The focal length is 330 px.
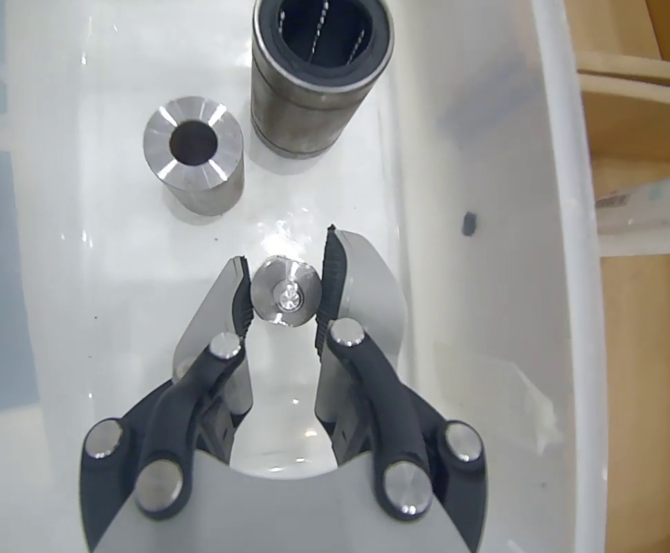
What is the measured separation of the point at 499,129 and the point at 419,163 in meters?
0.062

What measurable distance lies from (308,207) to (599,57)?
0.150 m

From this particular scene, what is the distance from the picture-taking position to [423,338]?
18.8 centimetres

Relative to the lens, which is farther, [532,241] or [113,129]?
[113,129]

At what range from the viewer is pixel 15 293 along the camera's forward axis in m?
0.145

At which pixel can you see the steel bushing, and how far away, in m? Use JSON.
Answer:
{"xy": [194, 164], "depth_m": 0.125}

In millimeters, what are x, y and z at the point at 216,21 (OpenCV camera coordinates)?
(-66, -142, 167)

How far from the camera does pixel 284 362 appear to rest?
0.585 ft

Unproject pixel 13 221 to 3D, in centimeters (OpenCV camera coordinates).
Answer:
(-16.2, -2.7, 14.4)

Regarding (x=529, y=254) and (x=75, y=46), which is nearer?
(x=529, y=254)

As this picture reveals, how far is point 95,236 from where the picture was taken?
0.154 meters

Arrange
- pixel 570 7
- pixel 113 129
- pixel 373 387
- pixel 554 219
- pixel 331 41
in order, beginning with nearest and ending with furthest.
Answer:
pixel 373 387 → pixel 554 219 → pixel 331 41 → pixel 113 129 → pixel 570 7

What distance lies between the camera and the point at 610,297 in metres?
0.226

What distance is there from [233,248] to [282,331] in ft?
0.169

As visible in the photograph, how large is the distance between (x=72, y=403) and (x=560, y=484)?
0.686ft

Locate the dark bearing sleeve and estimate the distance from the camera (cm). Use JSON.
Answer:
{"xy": [311, 87], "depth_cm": 11.0}

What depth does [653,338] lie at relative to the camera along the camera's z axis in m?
0.236

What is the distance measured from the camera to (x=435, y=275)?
174mm

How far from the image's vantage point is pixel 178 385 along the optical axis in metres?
0.075
